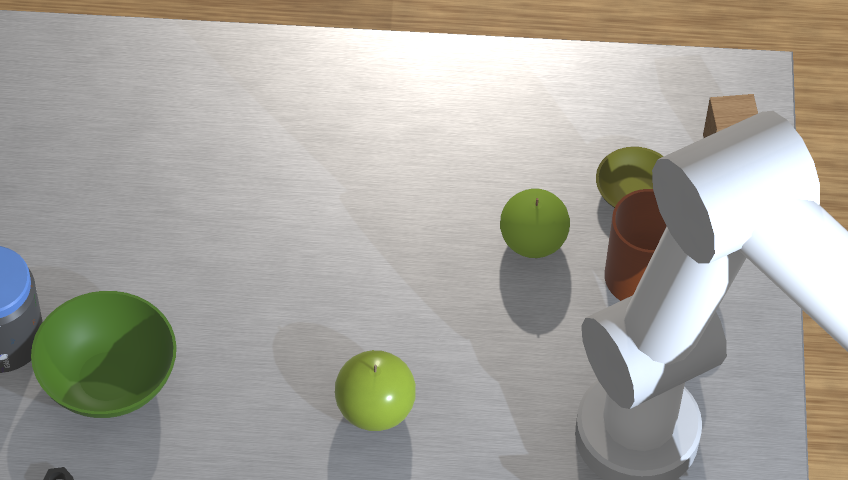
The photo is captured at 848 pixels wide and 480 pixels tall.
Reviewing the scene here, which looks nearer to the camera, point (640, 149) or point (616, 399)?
point (616, 399)

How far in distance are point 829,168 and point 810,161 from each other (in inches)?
66.25

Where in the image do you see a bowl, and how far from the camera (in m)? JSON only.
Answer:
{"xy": [104, 353], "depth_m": 2.486}

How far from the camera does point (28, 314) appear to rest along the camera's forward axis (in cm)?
242.1

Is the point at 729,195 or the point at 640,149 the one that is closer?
the point at 729,195

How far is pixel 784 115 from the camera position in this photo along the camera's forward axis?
2.67 meters

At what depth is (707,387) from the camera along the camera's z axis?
8.144 ft

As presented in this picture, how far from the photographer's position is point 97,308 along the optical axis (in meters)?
2.48

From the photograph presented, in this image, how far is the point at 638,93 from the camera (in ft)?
8.80

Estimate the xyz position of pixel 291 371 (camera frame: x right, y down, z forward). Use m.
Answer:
(-0.129, 0.128, 2.484)

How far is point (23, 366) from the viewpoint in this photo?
2481mm

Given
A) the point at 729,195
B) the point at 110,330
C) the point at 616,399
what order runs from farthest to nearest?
the point at 110,330
the point at 616,399
the point at 729,195

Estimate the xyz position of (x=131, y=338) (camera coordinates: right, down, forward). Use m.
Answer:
(-0.285, 0.096, 2.488)

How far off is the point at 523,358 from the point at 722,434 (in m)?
0.21

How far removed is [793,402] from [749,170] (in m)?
0.56

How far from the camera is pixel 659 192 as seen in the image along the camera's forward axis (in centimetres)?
202.0

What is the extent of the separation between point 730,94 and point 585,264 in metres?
0.27

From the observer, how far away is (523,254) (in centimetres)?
253.8
